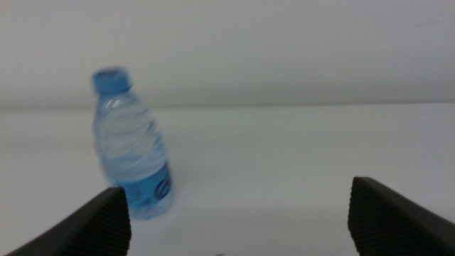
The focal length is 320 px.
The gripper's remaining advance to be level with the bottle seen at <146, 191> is 181 mm.
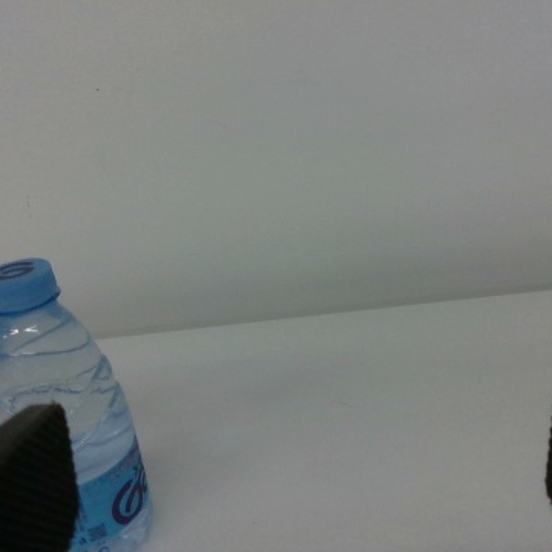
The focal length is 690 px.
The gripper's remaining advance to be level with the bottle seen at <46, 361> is 189 mm.
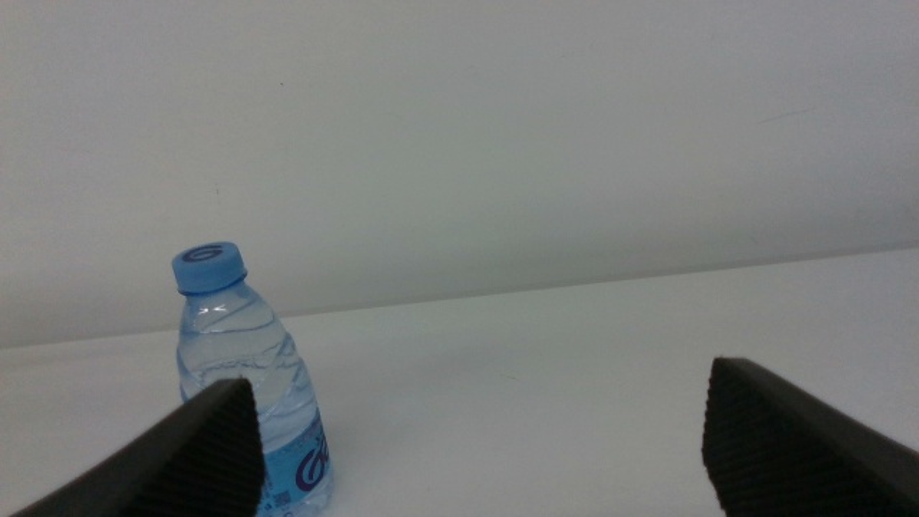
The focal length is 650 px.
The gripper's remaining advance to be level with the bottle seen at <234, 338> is 190 mm.
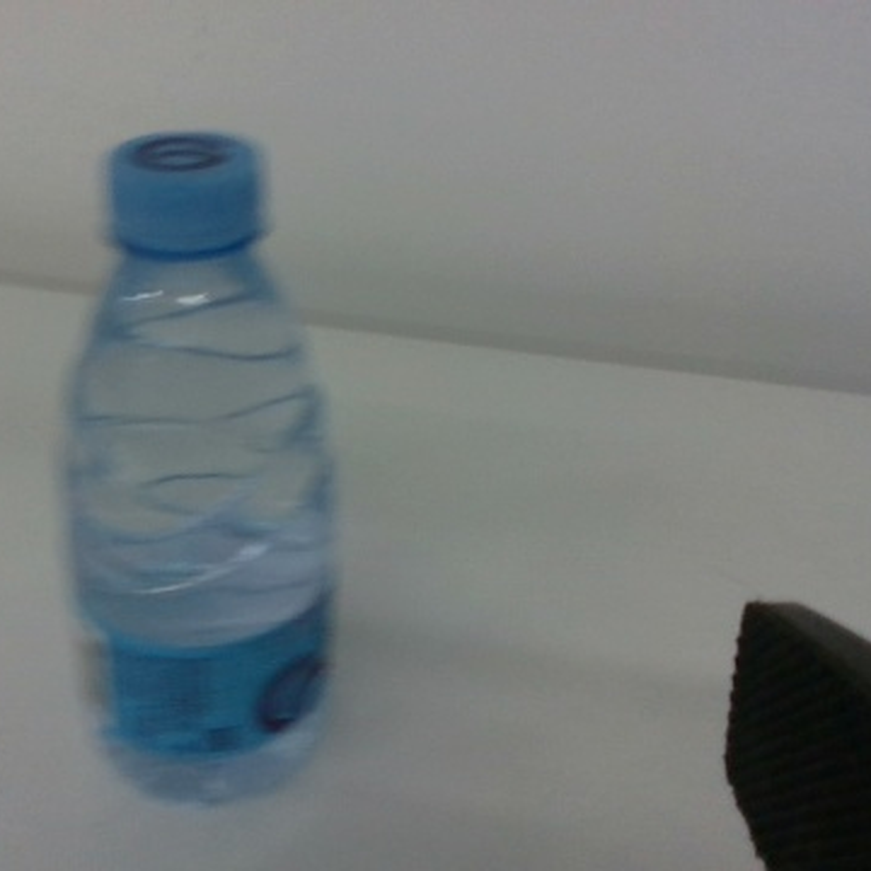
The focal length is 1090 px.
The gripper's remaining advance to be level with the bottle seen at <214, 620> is 119 mm.
